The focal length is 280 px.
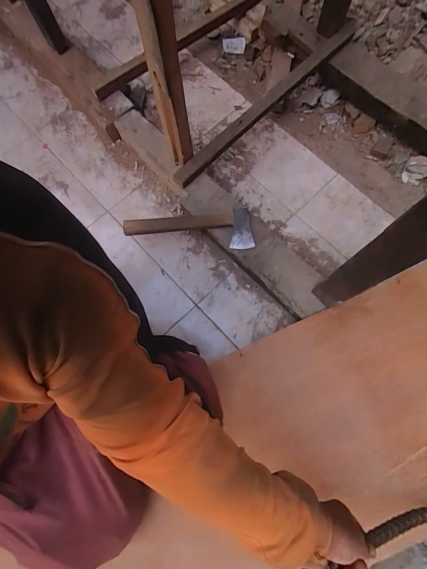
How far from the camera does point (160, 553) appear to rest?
1.720ft

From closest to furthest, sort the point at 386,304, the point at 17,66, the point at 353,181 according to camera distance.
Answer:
the point at 386,304, the point at 353,181, the point at 17,66

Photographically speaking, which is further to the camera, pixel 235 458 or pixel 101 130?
pixel 101 130

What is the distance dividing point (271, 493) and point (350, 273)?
374 mm

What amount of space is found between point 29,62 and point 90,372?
4.771 ft

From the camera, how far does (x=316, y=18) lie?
47.08 inches

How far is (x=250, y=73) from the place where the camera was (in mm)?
1095

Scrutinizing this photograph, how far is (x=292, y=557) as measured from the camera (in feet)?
1.02

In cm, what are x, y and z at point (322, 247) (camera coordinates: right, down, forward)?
(32.3, -11.0, 81.7)

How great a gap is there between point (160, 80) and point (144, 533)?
91.7 centimetres

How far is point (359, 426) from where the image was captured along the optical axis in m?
0.54

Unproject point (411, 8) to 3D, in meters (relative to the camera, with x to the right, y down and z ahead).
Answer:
(0.835, -1.164, 1.166)

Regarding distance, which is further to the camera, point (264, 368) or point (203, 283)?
point (203, 283)

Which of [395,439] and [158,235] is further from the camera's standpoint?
[158,235]

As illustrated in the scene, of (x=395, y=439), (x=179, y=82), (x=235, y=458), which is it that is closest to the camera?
(x=235, y=458)

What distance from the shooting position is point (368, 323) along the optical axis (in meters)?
0.63

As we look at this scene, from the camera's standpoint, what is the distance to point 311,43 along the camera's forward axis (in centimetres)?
97.5

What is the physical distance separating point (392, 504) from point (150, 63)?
0.93 metres

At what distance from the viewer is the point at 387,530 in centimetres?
40.4

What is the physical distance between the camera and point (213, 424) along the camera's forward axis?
0.34 metres

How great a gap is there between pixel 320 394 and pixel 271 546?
0.32 metres

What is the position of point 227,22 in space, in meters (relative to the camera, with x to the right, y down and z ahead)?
(0.060, -1.093, 1.155)

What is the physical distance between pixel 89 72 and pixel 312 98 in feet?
2.55
